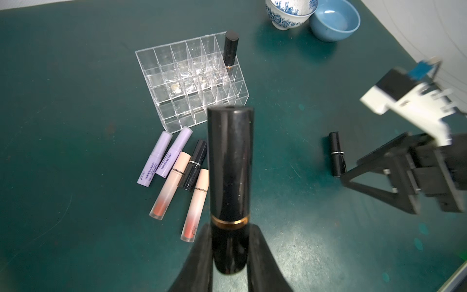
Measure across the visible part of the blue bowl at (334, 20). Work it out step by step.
Actual size ≈ 12.2 cm
Edges: (309, 20), (360, 20)
Size in the image = 360 - 309 = 51 px
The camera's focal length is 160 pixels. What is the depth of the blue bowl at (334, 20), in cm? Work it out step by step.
Depth = focal length × actual size / size in the image = 160 × 12.2 / 51 = 38.3 cm
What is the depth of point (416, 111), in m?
0.17
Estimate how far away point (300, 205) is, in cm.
26.3
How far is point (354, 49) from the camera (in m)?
0.40
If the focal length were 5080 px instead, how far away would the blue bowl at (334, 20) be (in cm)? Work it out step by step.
Depth = focal length × actual size / size in the image = 5080 × 12.2 / 51 = 1215.2 cm
